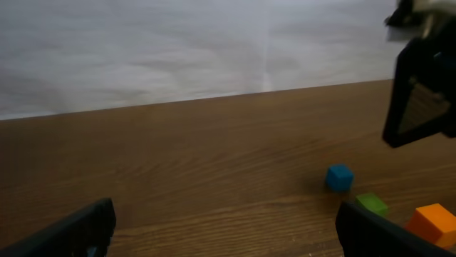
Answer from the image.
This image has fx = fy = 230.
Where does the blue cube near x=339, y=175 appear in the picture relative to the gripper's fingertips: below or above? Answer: Above
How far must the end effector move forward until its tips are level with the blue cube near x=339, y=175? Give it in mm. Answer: 202 millimeters
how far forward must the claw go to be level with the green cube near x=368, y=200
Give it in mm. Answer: 161 millimeters
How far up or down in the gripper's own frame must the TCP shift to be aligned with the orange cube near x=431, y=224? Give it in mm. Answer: 103 millimeters down
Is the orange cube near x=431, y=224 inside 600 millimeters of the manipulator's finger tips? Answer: Yes
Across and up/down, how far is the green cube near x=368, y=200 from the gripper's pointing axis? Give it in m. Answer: 0.174 meters to the right, 0.137 meters down
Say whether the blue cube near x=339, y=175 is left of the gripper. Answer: No
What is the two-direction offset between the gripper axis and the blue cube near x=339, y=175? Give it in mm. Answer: 153 millimeters to the right, 131 millimeters down
